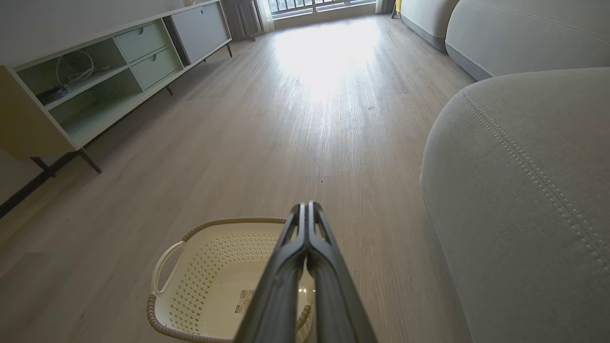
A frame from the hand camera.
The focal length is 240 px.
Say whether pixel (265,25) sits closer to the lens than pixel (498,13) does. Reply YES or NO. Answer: NO.
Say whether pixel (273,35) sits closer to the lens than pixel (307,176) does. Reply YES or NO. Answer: NO.
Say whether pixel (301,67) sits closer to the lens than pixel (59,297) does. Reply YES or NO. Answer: NO.
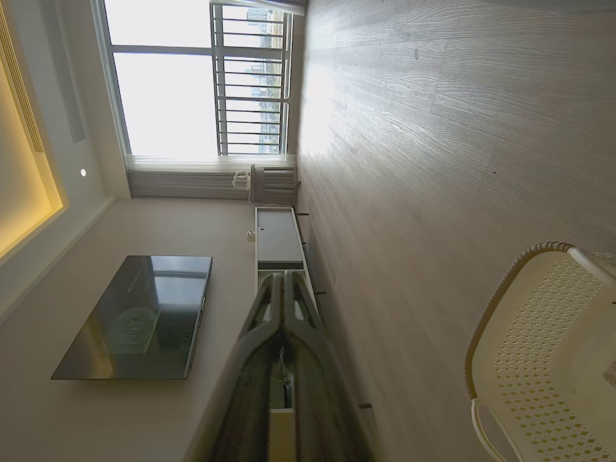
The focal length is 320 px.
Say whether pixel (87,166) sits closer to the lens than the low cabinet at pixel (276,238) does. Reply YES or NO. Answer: NO.
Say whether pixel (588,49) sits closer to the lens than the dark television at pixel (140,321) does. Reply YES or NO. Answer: YES.
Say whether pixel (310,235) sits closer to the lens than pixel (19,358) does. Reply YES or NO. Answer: NO.
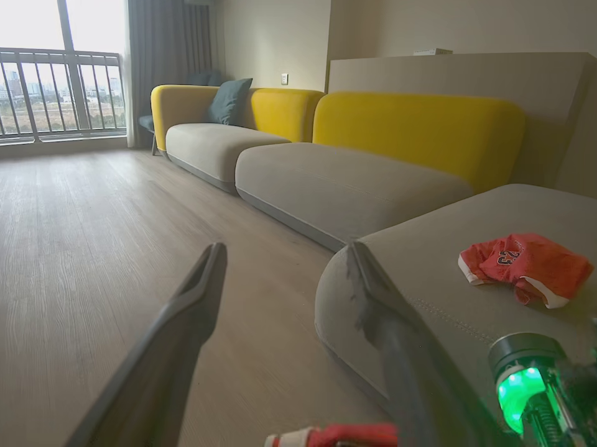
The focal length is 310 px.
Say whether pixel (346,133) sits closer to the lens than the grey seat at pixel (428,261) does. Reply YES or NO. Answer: NO.
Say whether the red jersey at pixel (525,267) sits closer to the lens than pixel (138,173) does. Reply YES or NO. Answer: YES.
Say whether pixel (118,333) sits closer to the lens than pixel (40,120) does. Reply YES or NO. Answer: YES.
